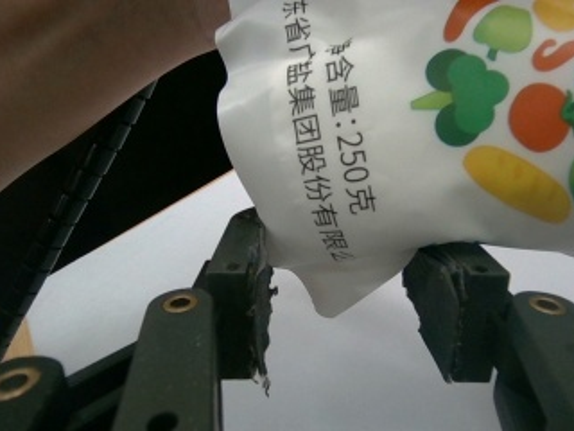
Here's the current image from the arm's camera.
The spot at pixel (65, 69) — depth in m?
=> ~0.142 metres
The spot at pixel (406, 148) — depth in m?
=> ~0.077 metres
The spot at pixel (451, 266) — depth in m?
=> ~0.078 metres
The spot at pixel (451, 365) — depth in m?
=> ~0.078 metres
